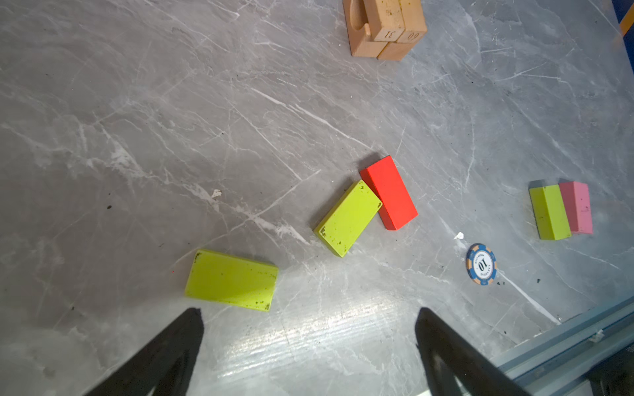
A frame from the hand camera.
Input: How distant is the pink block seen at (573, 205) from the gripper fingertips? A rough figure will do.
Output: 15 inches.
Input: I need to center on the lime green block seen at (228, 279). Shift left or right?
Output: Left.
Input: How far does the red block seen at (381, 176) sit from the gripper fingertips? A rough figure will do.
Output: 6 inches.
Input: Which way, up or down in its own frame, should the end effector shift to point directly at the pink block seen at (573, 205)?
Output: Down.
